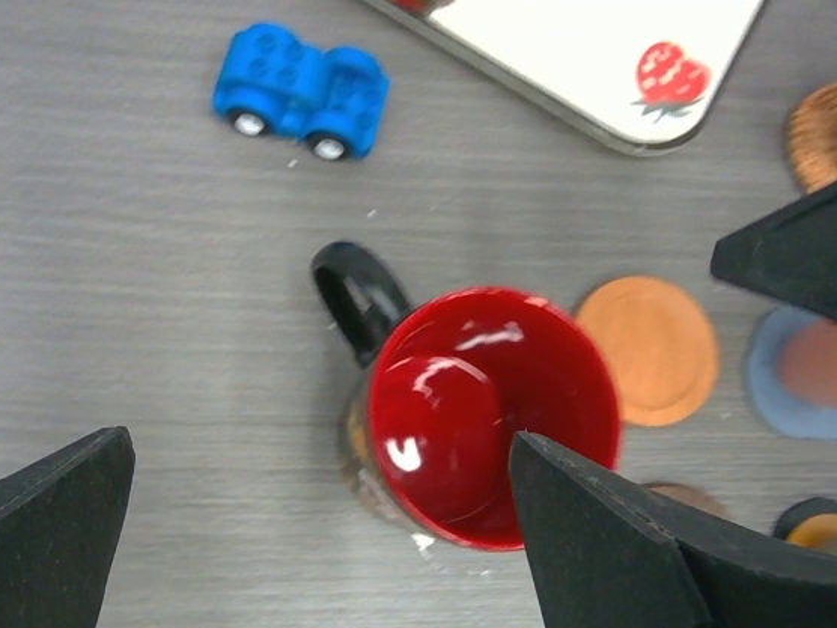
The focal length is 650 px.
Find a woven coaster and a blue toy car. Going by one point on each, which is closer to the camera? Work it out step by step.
Woven coaster: at (821, 164), depth ≈ 41.3 cm
Blue toy car: at (301, 94), depth ≈ 35.5 cm
Depths: 35.5 < 41.3
Closer to the camera: blue toy car
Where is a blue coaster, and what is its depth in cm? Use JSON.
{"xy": [803, 420], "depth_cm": 38.2}
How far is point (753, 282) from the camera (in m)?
0.180
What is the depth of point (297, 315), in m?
0.368
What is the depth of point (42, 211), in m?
0.366
